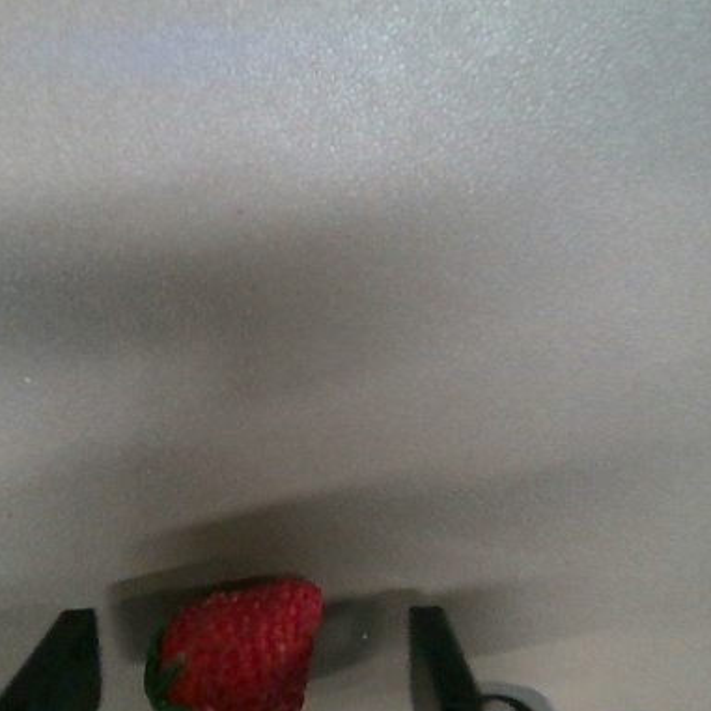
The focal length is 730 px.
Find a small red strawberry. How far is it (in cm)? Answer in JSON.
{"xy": [228, 663], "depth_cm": 13.7}
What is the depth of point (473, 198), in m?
0.13
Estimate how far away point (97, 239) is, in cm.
13.4
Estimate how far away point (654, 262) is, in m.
0.14
